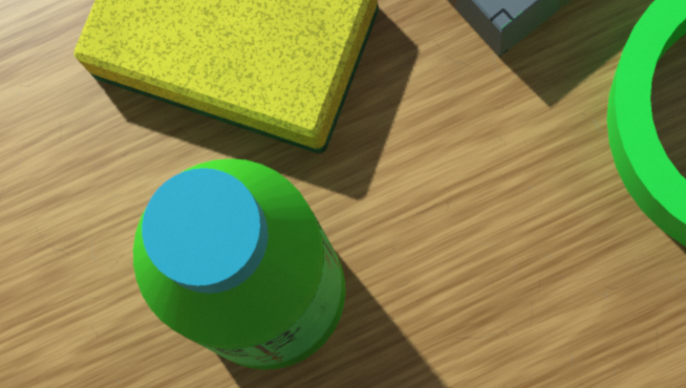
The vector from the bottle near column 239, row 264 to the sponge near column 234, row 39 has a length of 13 cm.
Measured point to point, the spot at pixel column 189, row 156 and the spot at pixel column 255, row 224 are 13 cm apart.
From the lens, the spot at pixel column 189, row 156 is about 44 cm away.
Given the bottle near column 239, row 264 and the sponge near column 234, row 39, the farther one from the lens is the sponge.
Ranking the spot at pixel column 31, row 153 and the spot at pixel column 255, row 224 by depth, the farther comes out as the spot at pixel column 31, row 153.
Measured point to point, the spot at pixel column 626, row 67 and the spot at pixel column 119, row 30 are 17 cm apart.
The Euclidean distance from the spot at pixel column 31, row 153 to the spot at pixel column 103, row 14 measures 6 cm.
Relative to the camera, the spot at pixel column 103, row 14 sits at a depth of 43 cm.
